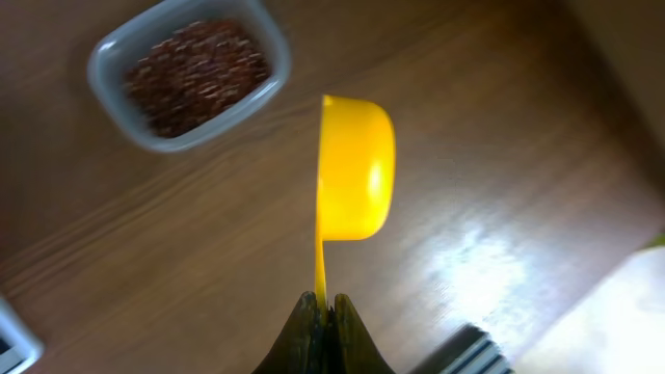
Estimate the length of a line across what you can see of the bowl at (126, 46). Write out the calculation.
Real size ~ 16.5 cm
Opposite edges: (111, 116), (271, 18)
Size in pixels = sqrt((271 - 111)**2 + (116 - 18)**2) = 188 px
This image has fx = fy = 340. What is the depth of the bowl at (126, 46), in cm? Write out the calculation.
Distance = focal length * real size / size in pixels = 340 * 16.5 / 188 = 29.8 cm
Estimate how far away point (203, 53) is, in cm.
32.4
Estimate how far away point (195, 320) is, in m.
0.351
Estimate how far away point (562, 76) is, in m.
0.436
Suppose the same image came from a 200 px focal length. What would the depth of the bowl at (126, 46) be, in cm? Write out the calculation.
Distance = focal length * real size / size in pixels = 200 * 16.5 / 188 = 17.6 cm
